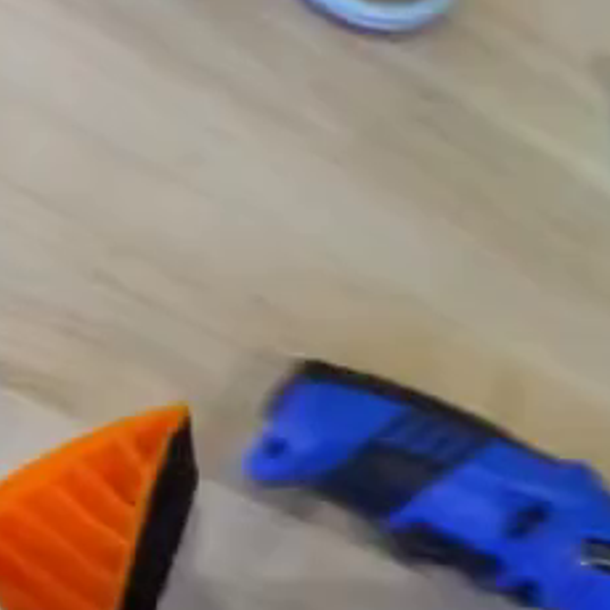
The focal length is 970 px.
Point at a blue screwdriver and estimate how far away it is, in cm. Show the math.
Position in the image: (454, 505)
Edge pixels: (460, 571), (518, 443)
Size in pixels = √((518 - 460)² + (571 - 443)²) = 141 px
Physical size ≈ 4.6 cm
Distance = focal length · physical size / size in pixels = 970 · 4.6 / 141 = 31.6 cm
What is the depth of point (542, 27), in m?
0.418
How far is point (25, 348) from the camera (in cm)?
30.6
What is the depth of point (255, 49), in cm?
36.2
